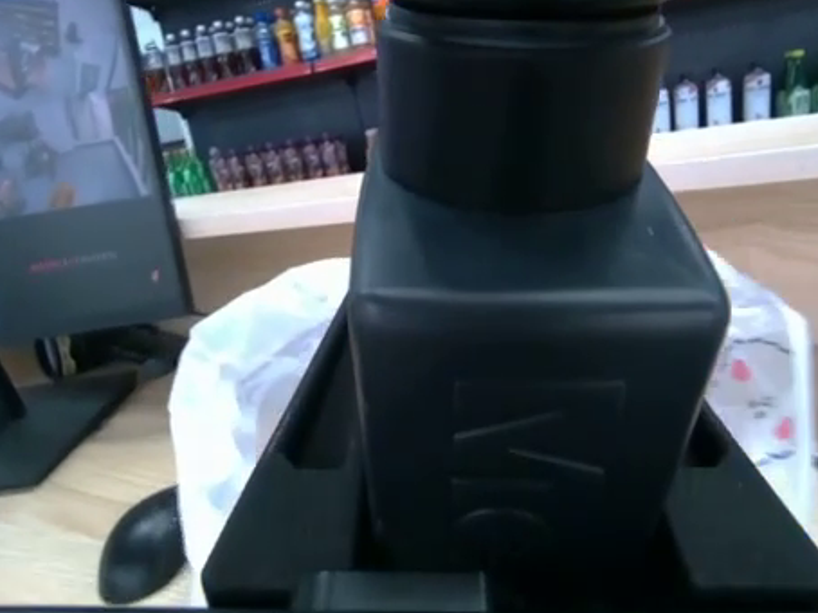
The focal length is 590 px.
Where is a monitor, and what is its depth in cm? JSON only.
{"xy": [24, 251], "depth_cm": 47.4}
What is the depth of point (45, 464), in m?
0.47
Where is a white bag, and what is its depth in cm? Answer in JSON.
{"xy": [249, 352], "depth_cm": 34.2}
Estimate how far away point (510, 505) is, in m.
0.07
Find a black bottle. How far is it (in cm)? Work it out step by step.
Pixel: (537, 298)
Endpoints: (350, 288), (721, 288)
Span in pixels = 721 - 350 = 371 px
True span ≈ 3.6 cm
Distance from the camera = focal length * true span / span in pixels = 590 * 3.6 / 371 = 5.7 cm
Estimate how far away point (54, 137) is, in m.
0.46
